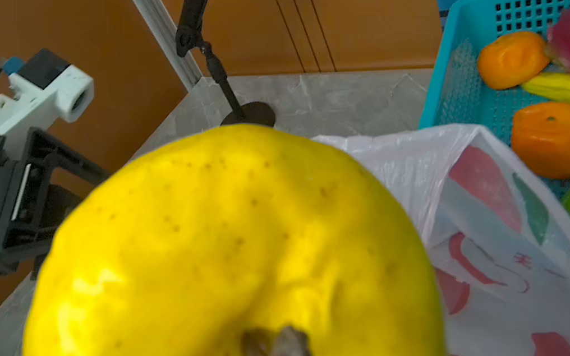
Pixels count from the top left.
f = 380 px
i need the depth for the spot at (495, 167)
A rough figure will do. 23 centimeters
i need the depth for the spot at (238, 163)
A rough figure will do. 6 centimeters
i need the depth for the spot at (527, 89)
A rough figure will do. 50 centimeters
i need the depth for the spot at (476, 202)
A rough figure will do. 24 centimeters
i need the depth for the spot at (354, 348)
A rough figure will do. 6 centimeters
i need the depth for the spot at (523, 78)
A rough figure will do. 48 centimeters
